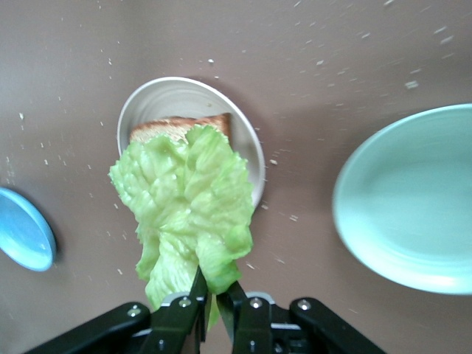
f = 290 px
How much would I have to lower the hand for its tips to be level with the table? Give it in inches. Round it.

8 in

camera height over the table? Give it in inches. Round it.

12 in

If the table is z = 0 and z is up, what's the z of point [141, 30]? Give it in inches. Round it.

0 in

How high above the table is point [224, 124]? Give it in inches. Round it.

1 in

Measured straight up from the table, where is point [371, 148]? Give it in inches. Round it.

1 in

